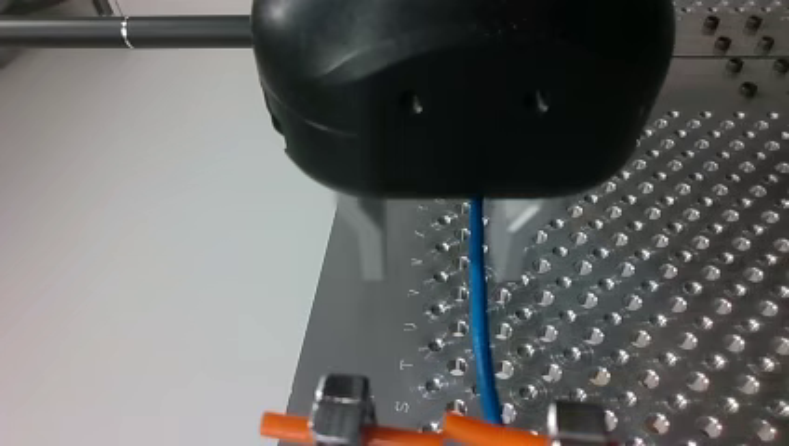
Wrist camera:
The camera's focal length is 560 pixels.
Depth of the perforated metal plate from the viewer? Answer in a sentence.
The perforated metal plate lies at roughly 0.268 metres from the camera.
